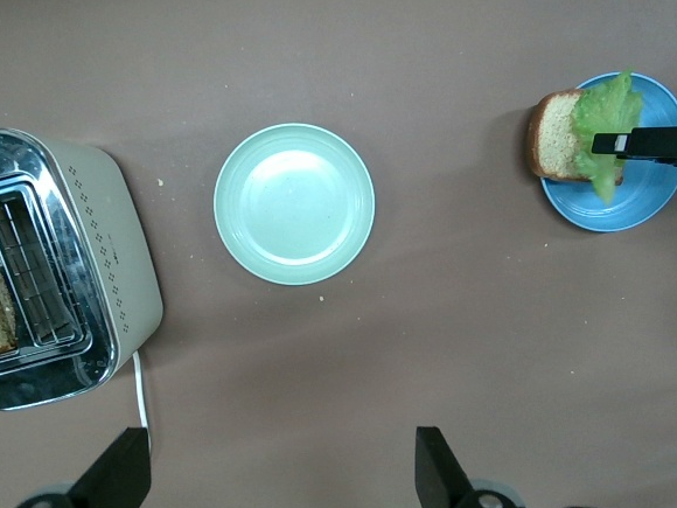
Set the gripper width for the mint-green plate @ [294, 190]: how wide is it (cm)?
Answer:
19.9 cm
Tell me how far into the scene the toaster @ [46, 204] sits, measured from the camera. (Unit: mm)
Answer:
390 mm
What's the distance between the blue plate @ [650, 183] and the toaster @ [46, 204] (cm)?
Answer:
70.9 cm
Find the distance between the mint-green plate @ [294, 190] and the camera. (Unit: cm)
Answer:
57.5 cm
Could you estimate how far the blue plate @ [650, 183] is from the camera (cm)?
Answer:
59.1 cm
